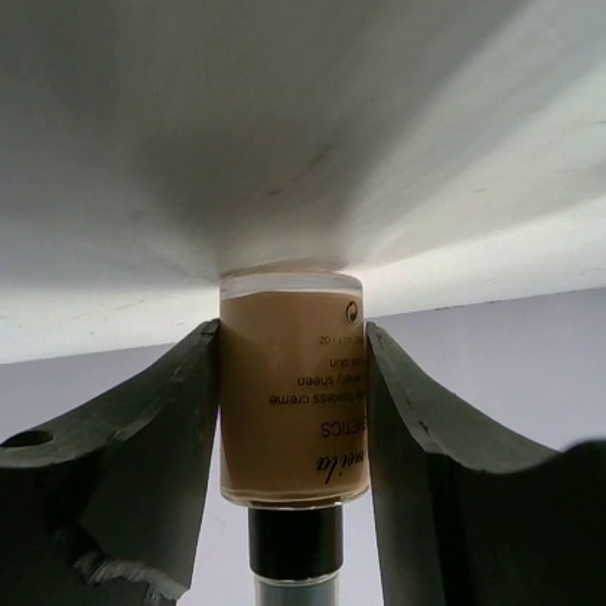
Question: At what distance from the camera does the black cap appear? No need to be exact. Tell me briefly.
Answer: It's roughly 12 cm from the lens.

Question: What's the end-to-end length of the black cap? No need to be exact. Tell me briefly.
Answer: I make the black cap about 2 cm.

